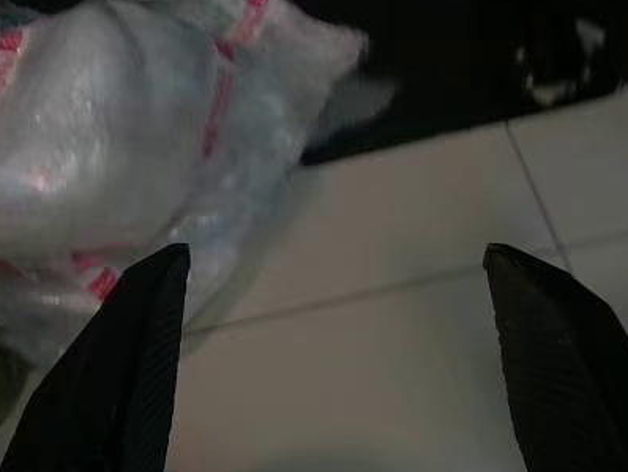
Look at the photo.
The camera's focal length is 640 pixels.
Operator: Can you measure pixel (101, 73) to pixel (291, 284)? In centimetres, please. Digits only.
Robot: 31.4
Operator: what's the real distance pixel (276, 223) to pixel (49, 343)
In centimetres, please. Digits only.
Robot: 31.8
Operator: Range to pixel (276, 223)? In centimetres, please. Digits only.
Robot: 78.0
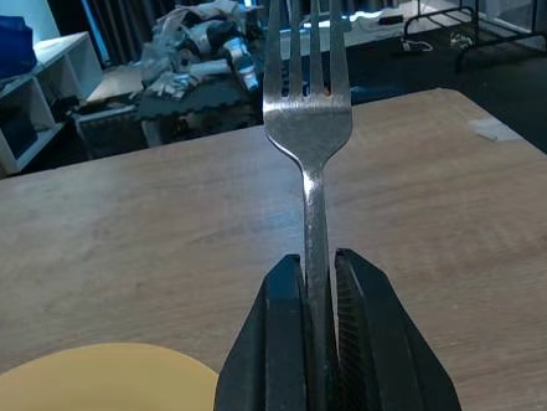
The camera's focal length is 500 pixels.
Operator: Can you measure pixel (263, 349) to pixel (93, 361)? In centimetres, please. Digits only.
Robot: 21.7
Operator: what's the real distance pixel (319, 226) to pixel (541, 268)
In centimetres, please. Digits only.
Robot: 21.2
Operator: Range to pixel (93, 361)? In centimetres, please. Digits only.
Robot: 26.5
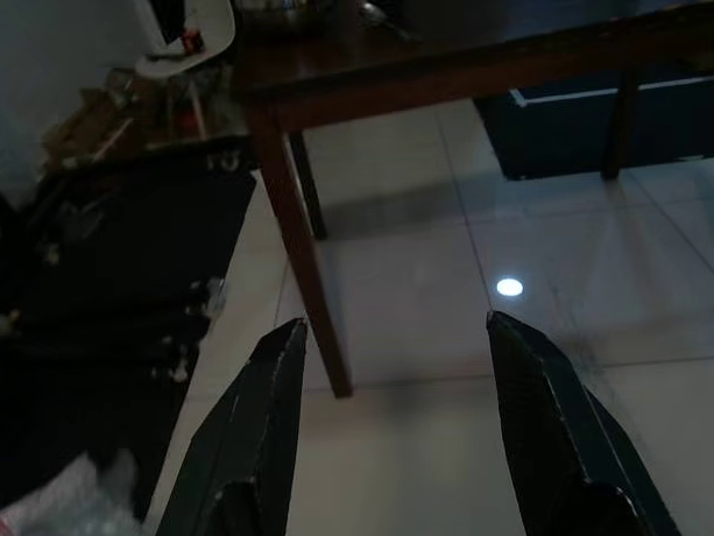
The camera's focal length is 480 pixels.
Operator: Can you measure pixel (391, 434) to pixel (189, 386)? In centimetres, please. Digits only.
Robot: 49.1
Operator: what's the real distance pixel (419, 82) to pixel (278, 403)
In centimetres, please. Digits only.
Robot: 59.0
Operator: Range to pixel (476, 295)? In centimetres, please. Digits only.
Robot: 117.6
